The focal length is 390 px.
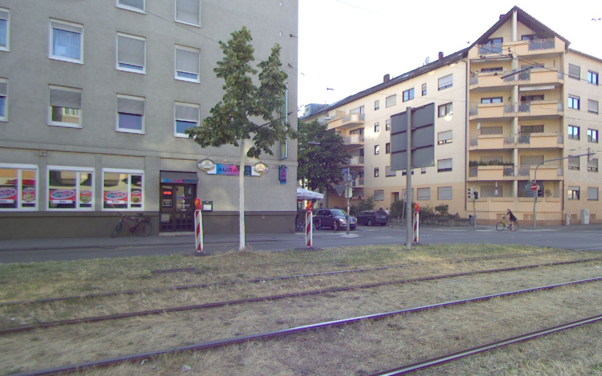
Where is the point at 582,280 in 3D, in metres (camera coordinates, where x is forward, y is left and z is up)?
(6.93, -5.33, -1.67)

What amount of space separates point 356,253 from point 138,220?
40.2ft

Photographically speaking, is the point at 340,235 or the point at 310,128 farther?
the point at 310,128

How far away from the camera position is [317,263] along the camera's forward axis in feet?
28.7

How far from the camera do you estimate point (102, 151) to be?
18182 millimetres

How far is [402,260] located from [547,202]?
31049 millimetres

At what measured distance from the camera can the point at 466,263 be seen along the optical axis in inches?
350

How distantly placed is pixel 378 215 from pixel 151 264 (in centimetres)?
2919

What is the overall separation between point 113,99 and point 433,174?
3151 centimetres

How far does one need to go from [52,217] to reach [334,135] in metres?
34.8

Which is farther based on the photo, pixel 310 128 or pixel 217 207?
pixel 310 128

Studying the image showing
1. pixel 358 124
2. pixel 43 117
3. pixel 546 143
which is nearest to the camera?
pixel 43 117

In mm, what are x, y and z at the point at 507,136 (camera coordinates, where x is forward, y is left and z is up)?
(34172, -18782, 4538)

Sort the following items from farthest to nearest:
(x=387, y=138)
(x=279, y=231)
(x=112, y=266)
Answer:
(x=279, y=231) > (x=387, y=138) > (x=112, y=266)

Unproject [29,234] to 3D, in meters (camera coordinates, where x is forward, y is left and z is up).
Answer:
(16.90, 11.17, -1.88)

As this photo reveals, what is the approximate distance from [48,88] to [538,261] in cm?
1928

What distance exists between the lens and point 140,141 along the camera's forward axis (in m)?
18.8

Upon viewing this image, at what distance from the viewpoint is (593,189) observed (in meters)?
36.9

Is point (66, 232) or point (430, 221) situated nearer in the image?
point (66, 232)

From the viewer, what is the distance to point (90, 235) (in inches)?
688

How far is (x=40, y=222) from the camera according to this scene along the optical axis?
1710 cm

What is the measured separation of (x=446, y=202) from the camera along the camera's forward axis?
1527 inches

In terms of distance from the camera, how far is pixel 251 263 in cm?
864
